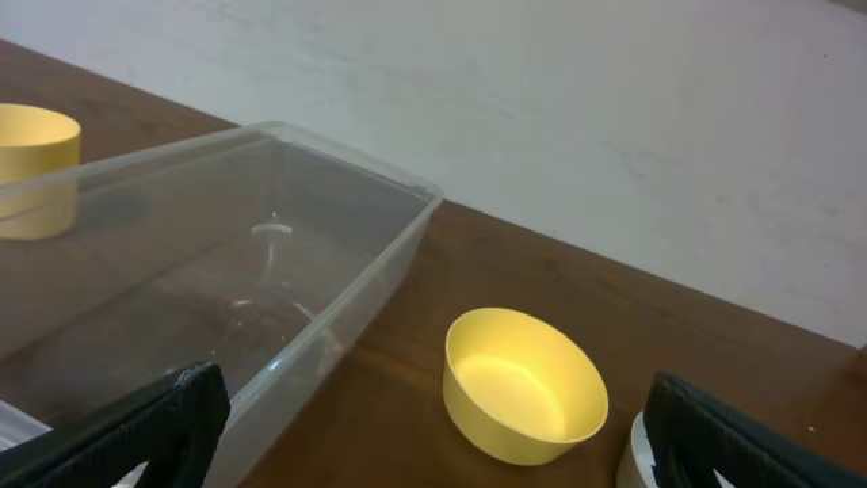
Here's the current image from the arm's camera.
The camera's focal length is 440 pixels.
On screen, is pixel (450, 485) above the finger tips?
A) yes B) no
B
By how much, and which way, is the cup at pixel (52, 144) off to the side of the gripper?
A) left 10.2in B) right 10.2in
A
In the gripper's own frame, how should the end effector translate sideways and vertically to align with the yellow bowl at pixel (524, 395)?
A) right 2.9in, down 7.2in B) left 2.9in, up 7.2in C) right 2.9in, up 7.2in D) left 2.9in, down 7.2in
A
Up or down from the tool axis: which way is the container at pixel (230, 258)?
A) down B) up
A
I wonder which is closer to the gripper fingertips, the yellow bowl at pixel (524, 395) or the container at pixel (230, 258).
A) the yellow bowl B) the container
A
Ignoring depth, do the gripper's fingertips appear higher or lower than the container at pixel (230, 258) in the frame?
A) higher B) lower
B
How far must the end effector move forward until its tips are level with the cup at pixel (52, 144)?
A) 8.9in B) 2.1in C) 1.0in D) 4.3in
A
